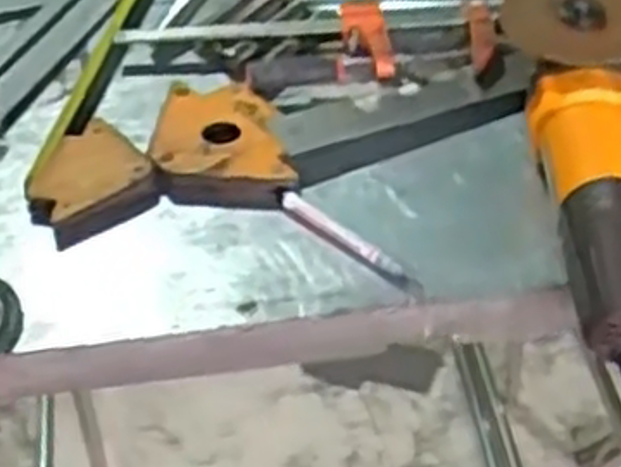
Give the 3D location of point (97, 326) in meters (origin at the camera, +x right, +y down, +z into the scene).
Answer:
(-0.130, 0.057, 0.686)

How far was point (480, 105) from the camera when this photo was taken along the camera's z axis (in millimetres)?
825

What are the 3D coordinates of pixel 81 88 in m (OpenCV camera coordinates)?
(-0.175, -0.111, 0.865)

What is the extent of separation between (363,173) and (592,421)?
0.955 meters

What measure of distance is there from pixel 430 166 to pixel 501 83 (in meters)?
0.095

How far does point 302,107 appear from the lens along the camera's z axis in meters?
0.834

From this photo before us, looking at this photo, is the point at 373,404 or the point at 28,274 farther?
the point at 373,404

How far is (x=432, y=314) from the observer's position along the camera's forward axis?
2.273ft

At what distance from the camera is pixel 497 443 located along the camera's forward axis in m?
1.619

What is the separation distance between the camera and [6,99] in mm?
854

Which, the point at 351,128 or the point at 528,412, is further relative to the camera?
the point at 528,412

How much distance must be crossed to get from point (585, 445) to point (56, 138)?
3.411 ft

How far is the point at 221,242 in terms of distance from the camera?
739mm

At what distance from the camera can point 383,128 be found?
80.9cm

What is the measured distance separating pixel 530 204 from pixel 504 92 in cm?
11.8

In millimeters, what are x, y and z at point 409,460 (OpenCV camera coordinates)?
(140, 321, 1579)

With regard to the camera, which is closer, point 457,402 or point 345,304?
point 345,304

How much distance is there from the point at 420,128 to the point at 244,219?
0.151 meters

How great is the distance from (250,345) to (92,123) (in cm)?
23.6

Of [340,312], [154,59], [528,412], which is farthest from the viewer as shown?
[528,412]

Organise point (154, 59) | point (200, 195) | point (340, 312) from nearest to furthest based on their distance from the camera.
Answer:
point (340, 312) < point (200, 195) < point (154, 59)

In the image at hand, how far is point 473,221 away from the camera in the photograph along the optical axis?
29.00 inches

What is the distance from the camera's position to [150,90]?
0.863 metres
